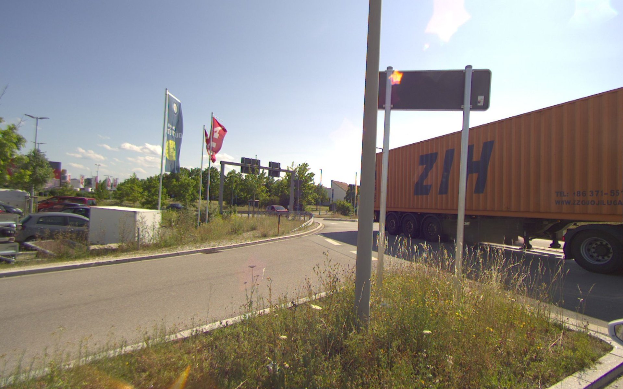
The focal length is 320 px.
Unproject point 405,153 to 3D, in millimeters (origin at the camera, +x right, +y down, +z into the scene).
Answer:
(4066, -1845, 14166)

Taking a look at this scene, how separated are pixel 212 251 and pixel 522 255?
8.64 meters

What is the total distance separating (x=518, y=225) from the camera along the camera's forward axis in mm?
9881

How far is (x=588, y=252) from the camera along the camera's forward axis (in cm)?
736

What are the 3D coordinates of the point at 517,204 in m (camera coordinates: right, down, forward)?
(5.81, 0.21, 9.12)

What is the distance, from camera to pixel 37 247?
30.5 feet

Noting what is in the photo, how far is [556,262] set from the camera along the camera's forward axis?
26.6 feet

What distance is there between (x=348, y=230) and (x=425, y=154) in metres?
4.97

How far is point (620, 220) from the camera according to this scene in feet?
24.6

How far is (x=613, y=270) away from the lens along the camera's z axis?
721cm

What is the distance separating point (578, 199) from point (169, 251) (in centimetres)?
1006

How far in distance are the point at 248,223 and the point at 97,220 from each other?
256 inches

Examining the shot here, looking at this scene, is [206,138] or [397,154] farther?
[206,138]

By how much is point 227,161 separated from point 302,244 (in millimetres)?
34313

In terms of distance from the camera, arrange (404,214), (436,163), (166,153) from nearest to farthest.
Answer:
(436,163), (404,214), (166,153)

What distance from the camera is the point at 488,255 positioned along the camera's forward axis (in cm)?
876

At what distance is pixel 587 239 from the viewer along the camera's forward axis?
7403 mm

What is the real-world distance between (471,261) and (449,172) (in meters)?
4.62

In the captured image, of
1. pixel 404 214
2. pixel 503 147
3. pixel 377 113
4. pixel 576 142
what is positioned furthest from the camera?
pixel 404 214

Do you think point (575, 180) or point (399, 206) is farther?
point (399, 206)

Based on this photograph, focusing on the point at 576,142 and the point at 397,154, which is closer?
the point at 576,142

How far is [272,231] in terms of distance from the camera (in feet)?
44.1

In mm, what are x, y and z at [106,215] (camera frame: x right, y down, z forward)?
(-8734, 746, 13450)
